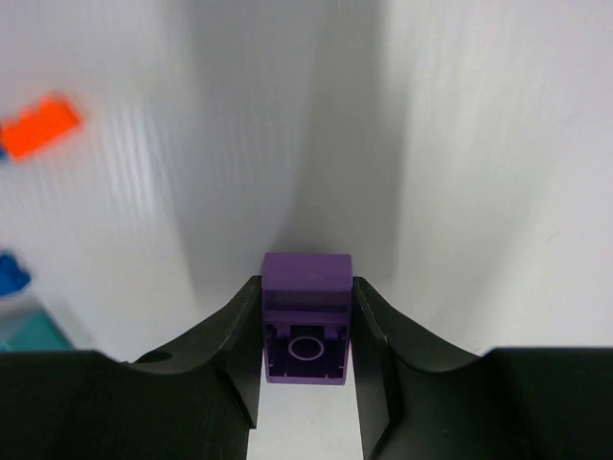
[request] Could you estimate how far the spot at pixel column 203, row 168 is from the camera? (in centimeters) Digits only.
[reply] 13.0
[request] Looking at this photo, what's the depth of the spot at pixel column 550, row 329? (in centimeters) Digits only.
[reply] 17.0
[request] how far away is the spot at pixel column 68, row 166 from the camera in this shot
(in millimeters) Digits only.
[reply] 128
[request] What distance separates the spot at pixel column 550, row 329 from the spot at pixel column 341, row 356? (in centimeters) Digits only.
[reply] 10.2
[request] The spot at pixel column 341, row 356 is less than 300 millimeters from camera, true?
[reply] Yes.
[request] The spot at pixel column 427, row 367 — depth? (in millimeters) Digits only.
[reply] 66
